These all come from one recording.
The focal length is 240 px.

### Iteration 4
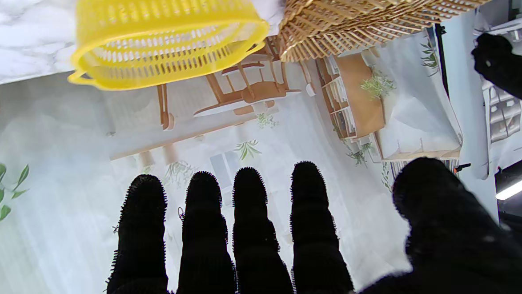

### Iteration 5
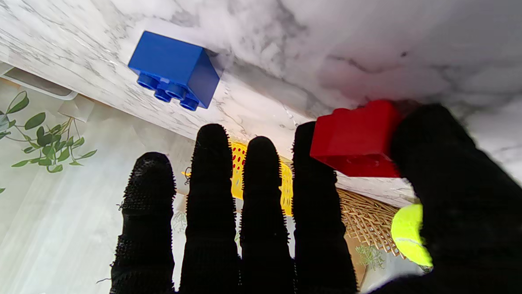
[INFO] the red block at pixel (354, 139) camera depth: 3.2 inches
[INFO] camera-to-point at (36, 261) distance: 23.5 inches
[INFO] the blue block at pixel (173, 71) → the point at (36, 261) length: 31.0 inches
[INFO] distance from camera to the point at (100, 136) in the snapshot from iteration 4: 22.9 inches
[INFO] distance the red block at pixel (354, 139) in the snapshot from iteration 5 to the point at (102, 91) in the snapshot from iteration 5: 15.8 inches
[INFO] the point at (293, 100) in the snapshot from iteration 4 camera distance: 33.6 inches
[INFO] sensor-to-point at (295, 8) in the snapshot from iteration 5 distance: 2.7 inches
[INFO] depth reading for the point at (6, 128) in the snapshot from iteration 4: 20.2 inches
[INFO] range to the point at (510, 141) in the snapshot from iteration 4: 79.4 inches
